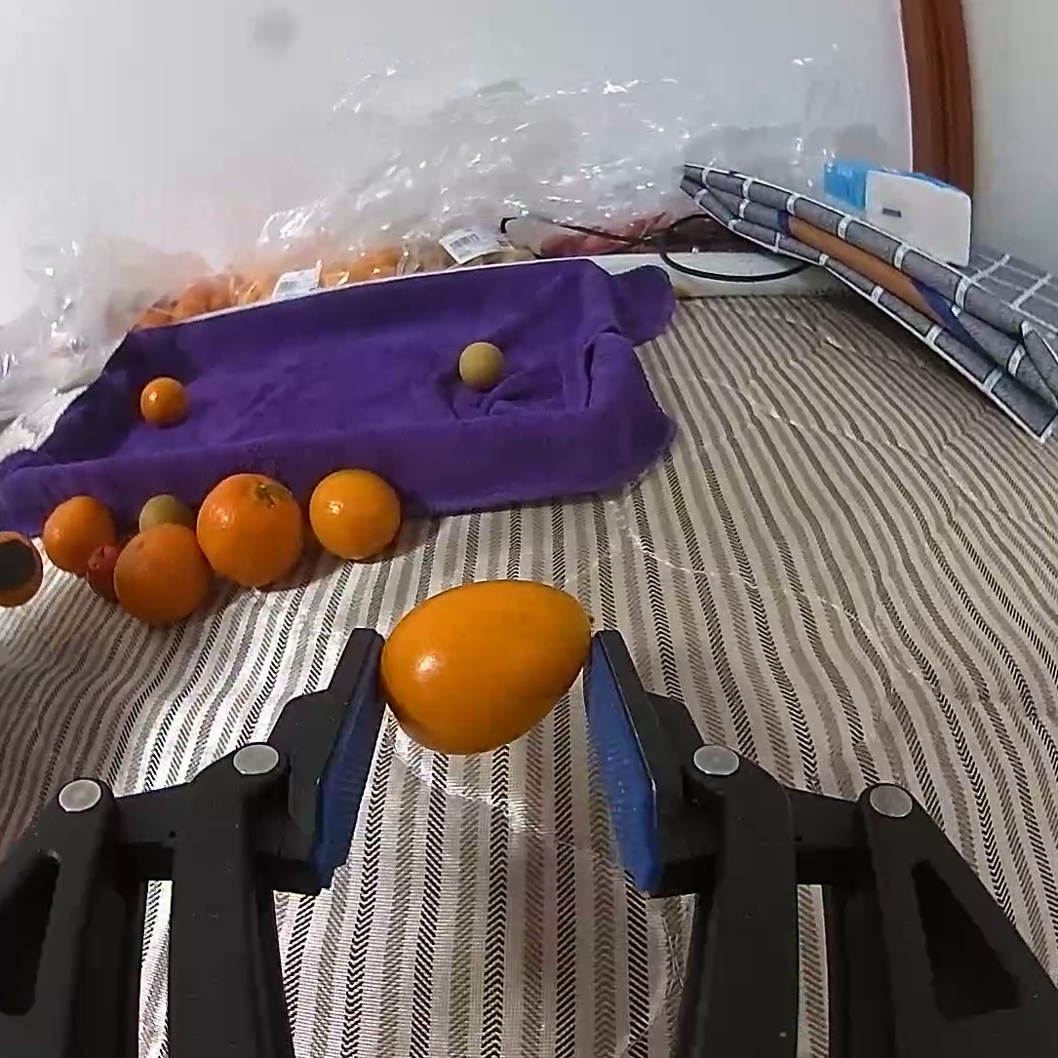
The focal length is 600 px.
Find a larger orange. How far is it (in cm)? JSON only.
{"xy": [476, 663], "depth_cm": 10.4}
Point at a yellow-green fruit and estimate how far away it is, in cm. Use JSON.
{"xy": [482, 364], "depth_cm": 29.8}
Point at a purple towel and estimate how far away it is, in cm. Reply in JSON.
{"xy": [303, 390], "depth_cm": 34.6}
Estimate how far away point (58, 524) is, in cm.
23.5
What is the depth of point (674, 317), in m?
0.363
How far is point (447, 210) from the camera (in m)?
0.470
